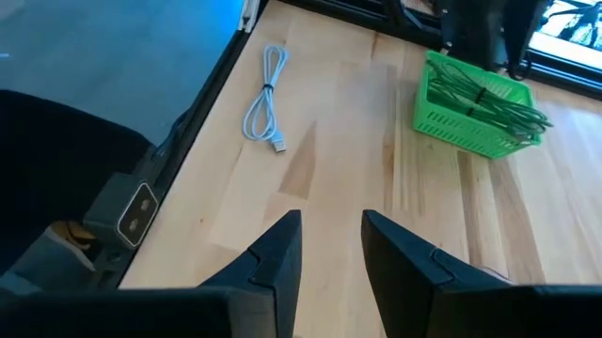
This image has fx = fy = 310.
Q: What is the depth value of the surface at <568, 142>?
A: Somewhere near 0.465 metres.
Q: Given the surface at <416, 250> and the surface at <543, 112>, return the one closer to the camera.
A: It's the surface at <416, 250>.
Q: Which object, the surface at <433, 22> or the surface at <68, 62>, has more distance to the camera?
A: I'd go with the surface at <68, 62>.
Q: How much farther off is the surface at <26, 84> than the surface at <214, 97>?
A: The surface at <26, 84> sits 0.904 metres further back.
